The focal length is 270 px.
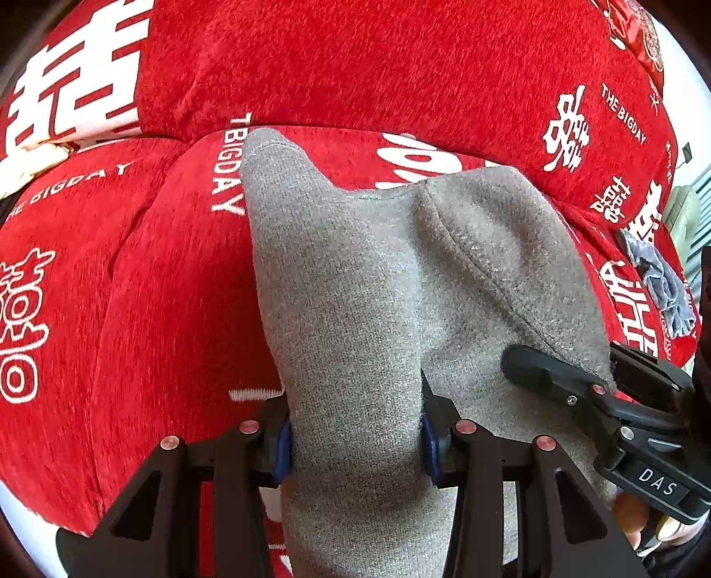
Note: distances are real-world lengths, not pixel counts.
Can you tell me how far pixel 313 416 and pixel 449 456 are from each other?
0.044 meters

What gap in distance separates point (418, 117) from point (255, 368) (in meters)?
0.381

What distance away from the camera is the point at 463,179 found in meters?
0.168

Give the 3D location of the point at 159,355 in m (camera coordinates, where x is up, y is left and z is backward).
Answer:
(-0.037, 0.138, -0.153)

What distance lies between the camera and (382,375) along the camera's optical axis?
8.6cm

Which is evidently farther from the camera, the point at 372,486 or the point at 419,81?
the point at 419,81

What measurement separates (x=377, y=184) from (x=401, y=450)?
0.909ft

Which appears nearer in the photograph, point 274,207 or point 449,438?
point 449,438

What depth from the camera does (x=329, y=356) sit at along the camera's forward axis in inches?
3.45

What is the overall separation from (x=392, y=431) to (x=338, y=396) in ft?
0.068

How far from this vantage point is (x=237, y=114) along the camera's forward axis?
288mm

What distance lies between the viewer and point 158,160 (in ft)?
0.885

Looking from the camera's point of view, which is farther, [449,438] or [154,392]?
[154,392]

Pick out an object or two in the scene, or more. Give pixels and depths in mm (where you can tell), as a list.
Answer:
- crumpled grey-blue cloth (662, 284)
- grey knitted garment (355, 284): 97 mm

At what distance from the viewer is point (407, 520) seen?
7.2cm

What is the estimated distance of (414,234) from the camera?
0.160 metres

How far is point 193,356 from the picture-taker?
0.158 metres

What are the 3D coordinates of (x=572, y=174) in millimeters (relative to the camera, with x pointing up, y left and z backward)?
(282, -477, -412)
